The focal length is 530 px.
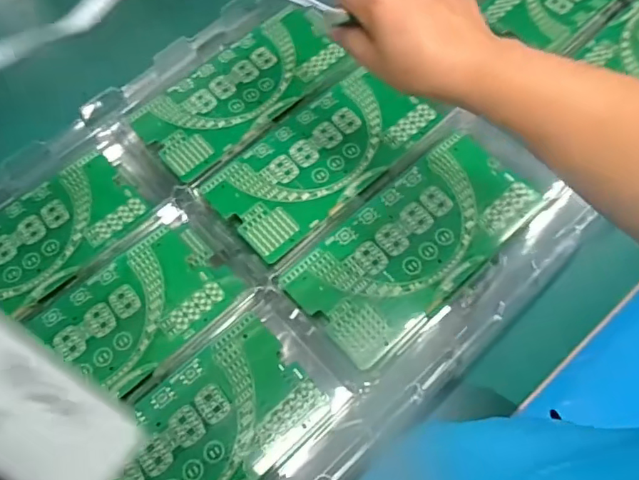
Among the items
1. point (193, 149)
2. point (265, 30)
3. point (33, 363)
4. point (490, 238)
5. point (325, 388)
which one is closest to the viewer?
point (33, 363)

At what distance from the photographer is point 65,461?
0.550 ft

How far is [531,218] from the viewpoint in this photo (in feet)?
1.637

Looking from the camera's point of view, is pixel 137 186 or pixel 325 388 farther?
pixel 137 186

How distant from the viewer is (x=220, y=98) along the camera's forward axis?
573mm

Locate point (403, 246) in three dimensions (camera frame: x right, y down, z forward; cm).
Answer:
(7.7, 0.6, 49.2)

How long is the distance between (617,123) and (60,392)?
30.3 cm

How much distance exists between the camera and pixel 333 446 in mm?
429

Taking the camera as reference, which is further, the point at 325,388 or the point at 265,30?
the point at 265,30

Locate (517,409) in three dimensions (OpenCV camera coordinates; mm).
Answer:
(196, 169, 534)

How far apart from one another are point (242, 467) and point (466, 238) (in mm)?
279

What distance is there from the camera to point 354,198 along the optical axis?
1.700 feet

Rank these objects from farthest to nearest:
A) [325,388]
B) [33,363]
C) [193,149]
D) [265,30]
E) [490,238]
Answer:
[265,30], [193,149], [490,238], [325,388], [33,363]

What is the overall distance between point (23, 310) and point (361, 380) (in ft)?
1.039

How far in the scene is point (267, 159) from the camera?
536 millimetres

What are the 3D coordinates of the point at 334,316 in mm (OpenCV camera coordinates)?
(13, 68, 466)

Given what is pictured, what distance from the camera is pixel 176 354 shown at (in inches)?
18.31

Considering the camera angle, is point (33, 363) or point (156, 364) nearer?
point (33, 363)

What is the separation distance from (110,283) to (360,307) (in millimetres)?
236

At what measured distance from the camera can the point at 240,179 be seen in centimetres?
52.8

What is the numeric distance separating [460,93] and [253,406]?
294 mm

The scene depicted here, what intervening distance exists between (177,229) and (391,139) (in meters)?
0.235

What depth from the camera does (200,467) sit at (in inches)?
16.64
